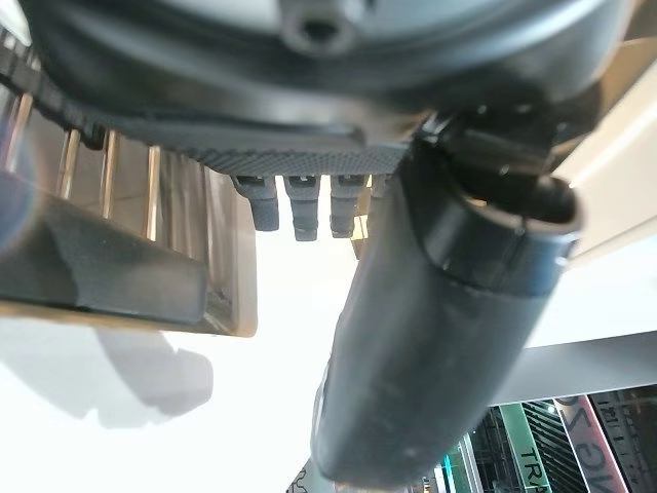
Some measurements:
Q1. What's farther from the viewpoint: the spot at pixel (x=84, y=314) or the spot at pixel (x=282, y=150)? Reply in plain English.
A1. I'd go with the spot at pixel (x=84, y=314).

Q2. Please tell me the depth of the spot at pixel (x=43, y=269) as seen from the camera. Give it in centimetres. Reply in plain English.
A2. Depth: 8.7 centimetres.

Q3. Could you work out the distance between the spot at pixel (x=18, y=359) and the spot at pixel (x=43, y=269)? Give it in centimetres. Reply in plain English.
A3. Looks like 2.4 centimetres.

Q4. Who's closer to the camera, the spot at pixel (x=233, y=401) or the spot at pixel (x=425, y=419)? Reply in plain English.
A4. That's the spot at pixel (x=425, y=419).

Q5. Depth estimate for the spot at pixel (x=15, y=323), please. Give it in centimetres. Reply in plain English.
A5. 7.9 centimetres, roughly.

Q6. camera to the spot at pixel (x=18, y=359) distance pls
Give it in centimetres. Reply in plain English.
A6. About 7.8 centimetres from the camera.

